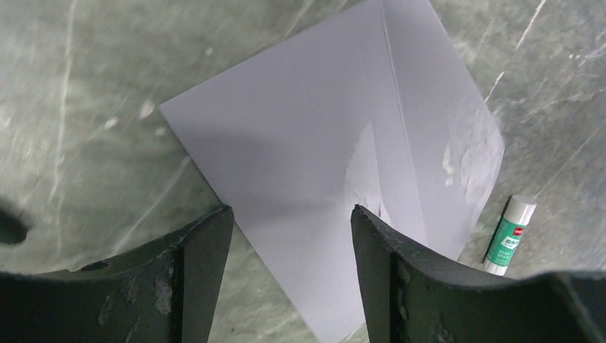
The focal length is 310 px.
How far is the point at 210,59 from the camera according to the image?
12.2 cm

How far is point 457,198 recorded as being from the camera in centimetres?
24.0

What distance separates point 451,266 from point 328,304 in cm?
16.1

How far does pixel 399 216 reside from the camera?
0.216 meters

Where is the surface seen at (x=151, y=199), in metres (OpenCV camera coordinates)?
(-0.066, 0.011, 0.133)

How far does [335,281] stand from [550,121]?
23.2 centimetres

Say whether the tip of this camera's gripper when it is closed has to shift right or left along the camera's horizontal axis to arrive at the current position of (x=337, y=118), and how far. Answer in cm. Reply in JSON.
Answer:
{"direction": "right", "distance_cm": 2.4}

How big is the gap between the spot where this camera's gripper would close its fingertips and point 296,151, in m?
0.030

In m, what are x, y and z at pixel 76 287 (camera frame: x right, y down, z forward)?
(-0.036, 0.018, 0.048)

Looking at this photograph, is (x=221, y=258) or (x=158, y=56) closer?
(x=158, y=56)

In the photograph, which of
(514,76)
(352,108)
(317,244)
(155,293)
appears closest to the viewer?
(155,293)

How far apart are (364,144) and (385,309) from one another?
104mm

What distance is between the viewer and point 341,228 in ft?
0.637

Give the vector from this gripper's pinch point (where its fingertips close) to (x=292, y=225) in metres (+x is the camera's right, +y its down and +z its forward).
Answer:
(0.001, 0.012, 0.026)

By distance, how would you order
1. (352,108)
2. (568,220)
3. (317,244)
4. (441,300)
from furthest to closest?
(568,220)
(317,244)
(352,108)
(441,300)

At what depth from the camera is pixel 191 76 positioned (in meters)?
0.121

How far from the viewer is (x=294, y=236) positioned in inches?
7.07

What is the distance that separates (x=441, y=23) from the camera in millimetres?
167

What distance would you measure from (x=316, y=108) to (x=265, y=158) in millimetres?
35

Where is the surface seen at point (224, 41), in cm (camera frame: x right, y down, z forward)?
(-3.1, -5.2, 12.1)

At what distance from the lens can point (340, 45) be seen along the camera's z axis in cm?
14.4

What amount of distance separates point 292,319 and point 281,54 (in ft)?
0.556

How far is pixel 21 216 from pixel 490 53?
0.840 ft

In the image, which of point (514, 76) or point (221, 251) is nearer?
point (221, 251)

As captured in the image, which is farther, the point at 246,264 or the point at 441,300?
the point at 246,264

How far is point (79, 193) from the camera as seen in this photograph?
0.119 meters

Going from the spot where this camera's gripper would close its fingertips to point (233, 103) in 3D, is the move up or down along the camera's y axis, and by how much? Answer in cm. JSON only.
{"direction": "up", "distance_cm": 4.7}
